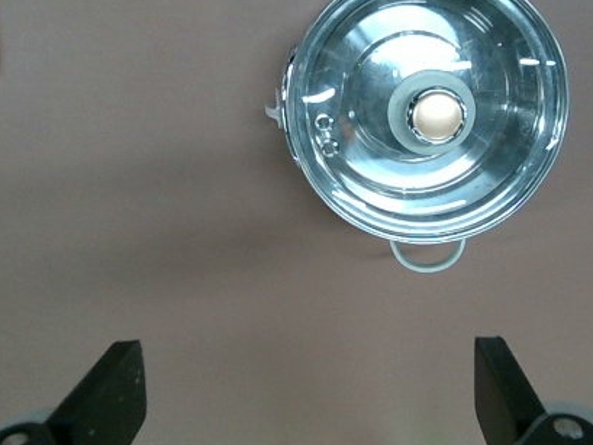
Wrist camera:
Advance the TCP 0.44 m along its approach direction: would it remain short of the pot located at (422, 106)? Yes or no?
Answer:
No
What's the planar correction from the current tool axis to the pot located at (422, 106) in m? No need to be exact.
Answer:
0.07 m right, 0.06 m up
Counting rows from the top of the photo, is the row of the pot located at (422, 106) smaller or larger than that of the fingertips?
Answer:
Smaller
